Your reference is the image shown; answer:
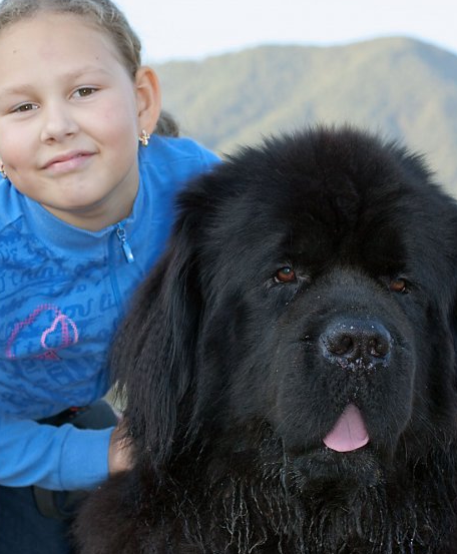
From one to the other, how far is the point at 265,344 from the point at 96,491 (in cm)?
78

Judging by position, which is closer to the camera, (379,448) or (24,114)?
(379,448)

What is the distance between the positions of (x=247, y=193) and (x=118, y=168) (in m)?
0.53

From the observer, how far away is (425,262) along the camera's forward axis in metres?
2.16

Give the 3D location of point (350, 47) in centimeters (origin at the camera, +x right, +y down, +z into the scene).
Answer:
(359, -676, 2430)

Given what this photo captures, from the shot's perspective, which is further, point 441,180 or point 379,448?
point 441,180

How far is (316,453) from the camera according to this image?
2.01 meters

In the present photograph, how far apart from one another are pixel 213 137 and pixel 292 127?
17.7 meters

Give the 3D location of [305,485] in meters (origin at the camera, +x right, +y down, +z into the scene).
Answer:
(0.20, 0.53, 2.11)

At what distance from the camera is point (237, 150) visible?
237 centimetres

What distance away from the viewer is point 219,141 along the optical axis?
19.4 metres

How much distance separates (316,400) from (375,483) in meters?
0.33

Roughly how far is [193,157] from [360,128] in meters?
0.75

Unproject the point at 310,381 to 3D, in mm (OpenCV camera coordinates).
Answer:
(191, 244, 1932)

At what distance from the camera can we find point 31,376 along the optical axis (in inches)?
108

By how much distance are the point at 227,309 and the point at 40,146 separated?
787 mm

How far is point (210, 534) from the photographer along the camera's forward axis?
7.40 ft

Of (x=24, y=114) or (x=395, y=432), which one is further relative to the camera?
(x=24, y=114)

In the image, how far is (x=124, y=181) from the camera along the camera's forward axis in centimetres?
271

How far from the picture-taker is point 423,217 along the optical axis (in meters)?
2.17

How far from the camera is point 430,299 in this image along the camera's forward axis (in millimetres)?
2188
